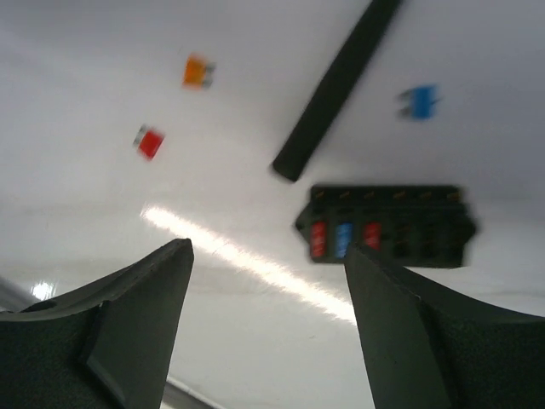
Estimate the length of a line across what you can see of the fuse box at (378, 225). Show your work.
Real span ≈ 11.1 cm
Edge pixels: (295, 225), (478, 226)
Span in the image = √((478 - 295)² + (226 - 225)²) = 183 px
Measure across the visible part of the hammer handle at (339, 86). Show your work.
Real span ≈ 1.9 cm
Edge pixels: (322, 77), (350, 93)
Span in the image = √((350 - 322)² + (93 - 77)²) = 32 px
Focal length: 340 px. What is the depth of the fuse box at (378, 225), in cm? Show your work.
Distance = focal length · real span / span in the image = 340 · 11.1 / 183 = 20.6 cm
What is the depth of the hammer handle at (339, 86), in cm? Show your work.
Distance = focal length · real span / span in the image = 340 · 1.9 / 32 = 20.2 cm
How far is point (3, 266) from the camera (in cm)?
30.3
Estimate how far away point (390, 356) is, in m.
0.094
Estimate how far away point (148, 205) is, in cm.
25.6
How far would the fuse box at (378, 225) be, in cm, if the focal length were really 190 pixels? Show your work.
Distance = focal length · real span / span in the image = 190 · 11.1 / 183 = 11.5 cm
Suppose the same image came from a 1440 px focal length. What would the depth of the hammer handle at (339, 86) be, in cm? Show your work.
Distance = focal length · real span / span in the image = 1440 · 1.9 / 32 = 85.5 cm
